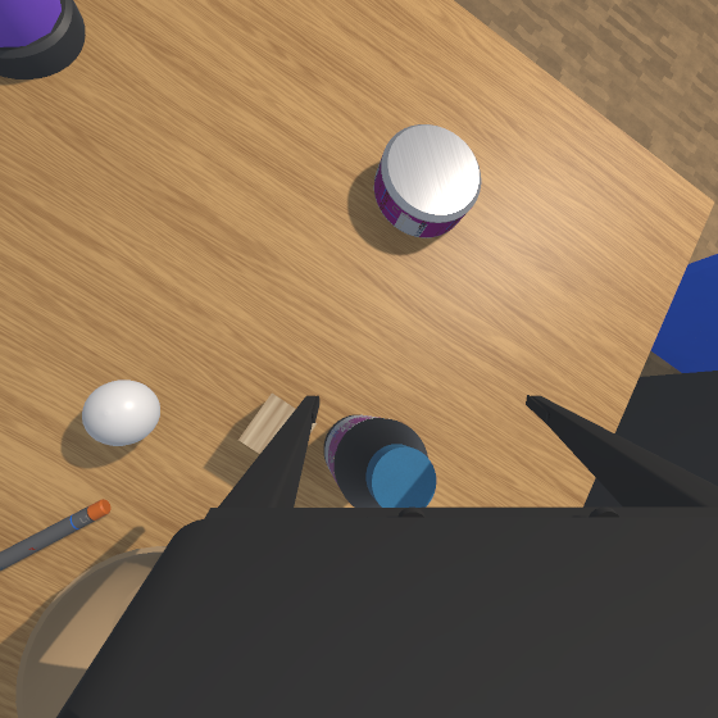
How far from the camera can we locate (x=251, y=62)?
305 mm

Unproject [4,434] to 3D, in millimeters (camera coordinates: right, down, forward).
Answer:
(-238, 50, 239)

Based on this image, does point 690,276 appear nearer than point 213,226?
No

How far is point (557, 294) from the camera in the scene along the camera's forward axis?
33.0cm

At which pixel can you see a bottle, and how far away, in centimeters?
[384,469], 15.8 centimeters

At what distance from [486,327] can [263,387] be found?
0.20 meters

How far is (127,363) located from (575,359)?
0.37m

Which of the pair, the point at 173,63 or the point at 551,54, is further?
the point at 551,54

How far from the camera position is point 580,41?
143.1 cm

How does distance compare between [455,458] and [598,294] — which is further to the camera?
[598,294]

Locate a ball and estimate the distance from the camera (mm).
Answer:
(121,413), 216 mm

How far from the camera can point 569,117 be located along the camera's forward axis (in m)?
0.36

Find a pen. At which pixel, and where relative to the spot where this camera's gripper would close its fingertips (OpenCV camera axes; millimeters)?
(53, 534), offset (-221, 95, 82)

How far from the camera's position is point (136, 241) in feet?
0.89

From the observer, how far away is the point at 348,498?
7.41 inches

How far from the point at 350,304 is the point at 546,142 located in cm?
26.0

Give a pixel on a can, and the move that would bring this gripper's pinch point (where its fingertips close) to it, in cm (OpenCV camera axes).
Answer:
(426,181), offset (2.7, -15.7, 13.6)

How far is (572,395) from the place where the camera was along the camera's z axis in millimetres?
320

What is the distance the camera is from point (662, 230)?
1.188ft

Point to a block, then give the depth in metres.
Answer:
(267, 423), 0.235 metres

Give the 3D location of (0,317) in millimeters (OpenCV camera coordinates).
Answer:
(-249, -29, 247)

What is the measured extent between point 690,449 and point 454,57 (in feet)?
2.17
